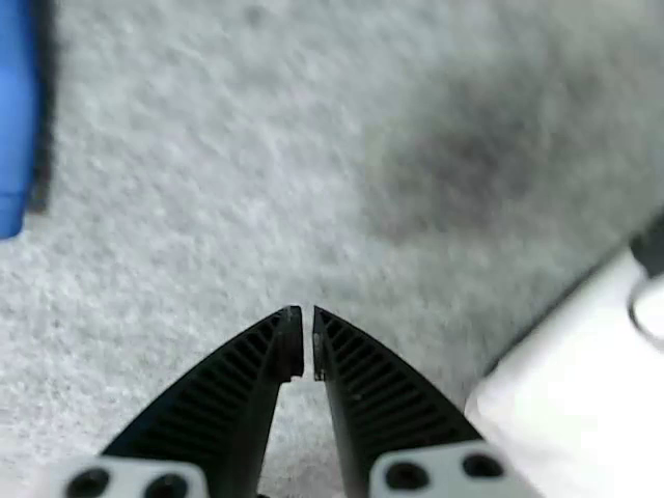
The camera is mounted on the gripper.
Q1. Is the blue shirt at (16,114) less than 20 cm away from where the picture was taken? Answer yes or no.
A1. yes

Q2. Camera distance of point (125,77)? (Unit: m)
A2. 0.126 m

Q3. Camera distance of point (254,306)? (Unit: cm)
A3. 16.8 cm

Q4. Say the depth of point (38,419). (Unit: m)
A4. 0.223 m

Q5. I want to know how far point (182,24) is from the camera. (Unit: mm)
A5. 116 mm

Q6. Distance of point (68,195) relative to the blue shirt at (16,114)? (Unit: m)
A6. 0.029 m

